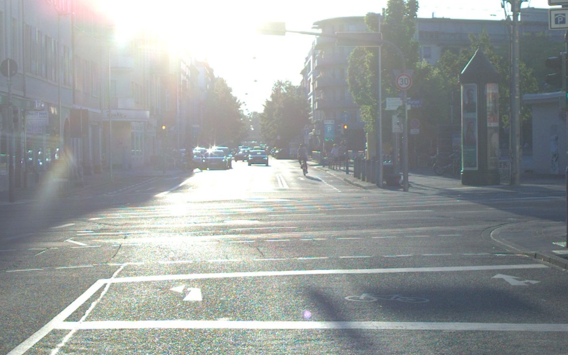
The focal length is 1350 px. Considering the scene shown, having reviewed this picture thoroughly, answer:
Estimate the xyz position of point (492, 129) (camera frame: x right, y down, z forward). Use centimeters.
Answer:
(822, -189, 5326)

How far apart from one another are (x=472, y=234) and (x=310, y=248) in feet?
15.4

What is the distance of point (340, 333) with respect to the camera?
1148 cm

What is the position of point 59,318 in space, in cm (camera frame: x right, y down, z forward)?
(-209, 130, 1252)

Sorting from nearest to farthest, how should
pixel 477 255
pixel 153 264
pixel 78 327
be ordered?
pixel 78 327, pixel 153 264, pixel 477 255

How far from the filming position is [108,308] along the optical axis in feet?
44.0

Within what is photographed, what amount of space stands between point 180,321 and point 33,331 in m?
1.34

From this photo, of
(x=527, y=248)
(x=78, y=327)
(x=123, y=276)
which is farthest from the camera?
(x=527, y=248)

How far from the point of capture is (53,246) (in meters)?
21.7

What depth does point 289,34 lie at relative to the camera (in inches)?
1878

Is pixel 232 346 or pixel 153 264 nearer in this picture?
pixel 232 346

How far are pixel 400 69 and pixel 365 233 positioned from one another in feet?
116

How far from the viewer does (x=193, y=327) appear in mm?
11951

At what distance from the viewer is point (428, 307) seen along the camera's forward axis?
13.5m

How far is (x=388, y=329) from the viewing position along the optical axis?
11.9m

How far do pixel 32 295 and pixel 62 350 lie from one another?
14.3ft

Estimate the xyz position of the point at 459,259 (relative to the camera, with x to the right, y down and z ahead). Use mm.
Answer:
(2564, 1187, 19702)

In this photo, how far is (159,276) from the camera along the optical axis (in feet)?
53.6

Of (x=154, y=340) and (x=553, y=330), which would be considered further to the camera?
(x=553, y=330)

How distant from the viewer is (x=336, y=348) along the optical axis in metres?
10.7

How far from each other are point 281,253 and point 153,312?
7451 mm

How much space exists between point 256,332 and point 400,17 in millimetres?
47327
